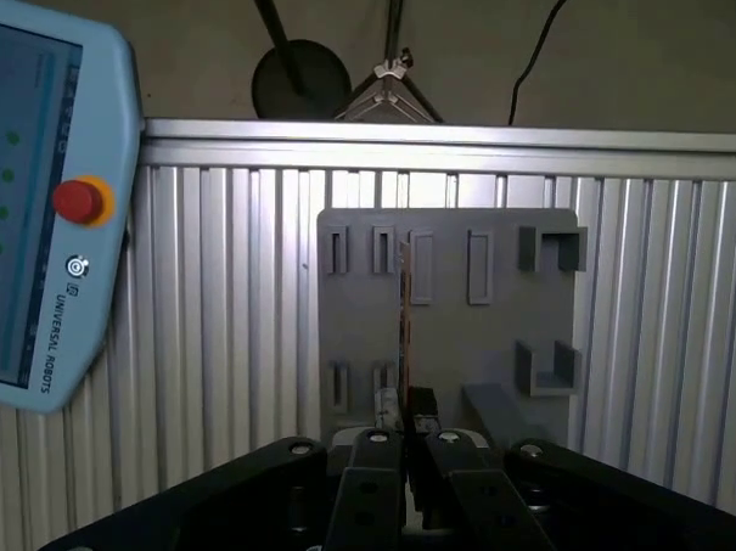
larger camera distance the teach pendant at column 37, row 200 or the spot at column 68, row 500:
the spot at column 68, row 500
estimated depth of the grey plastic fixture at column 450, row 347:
39.1 centimetres
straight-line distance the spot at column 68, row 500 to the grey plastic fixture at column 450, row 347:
35.6 centimetres
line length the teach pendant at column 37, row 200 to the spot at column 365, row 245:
24.6 centimetres
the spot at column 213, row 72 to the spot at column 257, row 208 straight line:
89.9 centimetres
